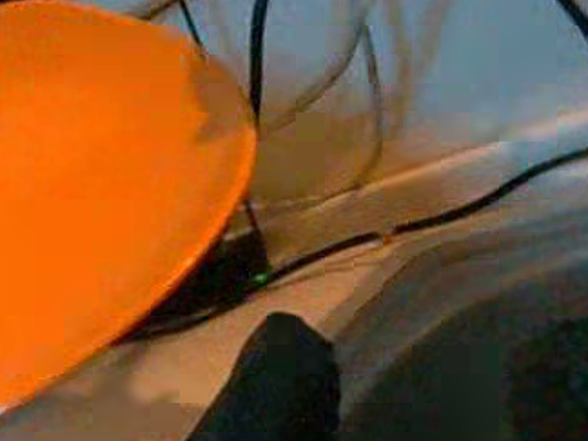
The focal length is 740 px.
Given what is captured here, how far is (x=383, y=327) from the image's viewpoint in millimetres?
346

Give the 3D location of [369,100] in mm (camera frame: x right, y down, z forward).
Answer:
(48, -75, 462)

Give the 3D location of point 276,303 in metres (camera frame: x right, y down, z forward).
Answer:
(-0.011, 0.053, 0.457)

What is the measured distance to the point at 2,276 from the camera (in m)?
0.26

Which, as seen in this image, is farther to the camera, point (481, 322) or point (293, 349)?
point (481, 322)

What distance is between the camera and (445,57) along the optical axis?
1.394 feet

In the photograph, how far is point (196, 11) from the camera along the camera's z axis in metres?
0.50

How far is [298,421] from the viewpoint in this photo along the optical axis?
0.246 feet

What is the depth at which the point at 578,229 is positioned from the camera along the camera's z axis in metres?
0.35

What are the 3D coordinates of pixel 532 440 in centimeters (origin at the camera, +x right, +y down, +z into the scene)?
(3.0, 2.8, 8.7)

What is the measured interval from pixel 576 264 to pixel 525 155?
0.369 feet

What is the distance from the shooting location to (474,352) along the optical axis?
0.33 meters

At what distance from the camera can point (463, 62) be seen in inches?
16.60

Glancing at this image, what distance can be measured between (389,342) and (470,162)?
163 mm

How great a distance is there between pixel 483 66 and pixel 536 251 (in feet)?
0.41

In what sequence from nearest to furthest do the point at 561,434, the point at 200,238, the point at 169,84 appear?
the point at 561,434, the point at 200,238, the point at 169,84

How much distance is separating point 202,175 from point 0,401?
0.321ft

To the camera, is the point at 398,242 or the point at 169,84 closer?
the point at 169,84

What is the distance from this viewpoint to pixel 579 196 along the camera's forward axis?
1.242 ft

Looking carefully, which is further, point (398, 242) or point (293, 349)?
point (398, 242)

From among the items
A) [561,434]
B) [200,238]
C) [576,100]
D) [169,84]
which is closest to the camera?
[561,434]

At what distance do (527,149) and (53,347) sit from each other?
0.995 feet

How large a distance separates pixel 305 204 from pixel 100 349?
13.34 inches
